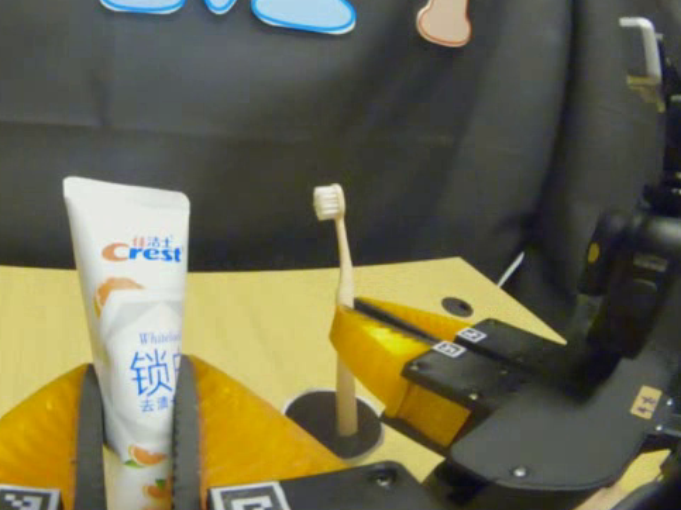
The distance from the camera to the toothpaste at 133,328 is 4.1 inches.
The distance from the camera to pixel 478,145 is 41.0 inches.
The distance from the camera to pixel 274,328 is 23.3 inches.
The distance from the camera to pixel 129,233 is 4.1 inches.
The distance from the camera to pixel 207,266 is 32.9 inches.
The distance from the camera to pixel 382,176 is 36.5 inches.
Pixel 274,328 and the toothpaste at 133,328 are 19.6 inches apart.
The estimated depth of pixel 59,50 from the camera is 19.8 inches.
